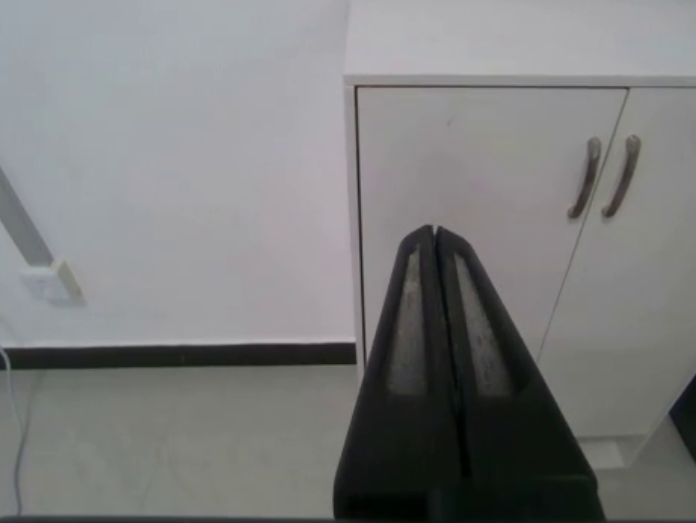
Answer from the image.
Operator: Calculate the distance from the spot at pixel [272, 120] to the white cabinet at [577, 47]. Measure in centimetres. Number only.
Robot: 48.0
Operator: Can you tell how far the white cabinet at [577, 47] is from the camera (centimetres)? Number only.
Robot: 51.3
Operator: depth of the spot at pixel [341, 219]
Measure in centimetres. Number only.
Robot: 90.9
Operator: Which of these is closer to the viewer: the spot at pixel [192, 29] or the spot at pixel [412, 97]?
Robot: spot at pixel [412, 97]
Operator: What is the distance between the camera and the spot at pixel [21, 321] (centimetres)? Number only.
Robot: 115.4
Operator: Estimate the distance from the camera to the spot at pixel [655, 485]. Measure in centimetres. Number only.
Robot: 100.1
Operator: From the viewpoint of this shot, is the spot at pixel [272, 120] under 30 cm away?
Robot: nope
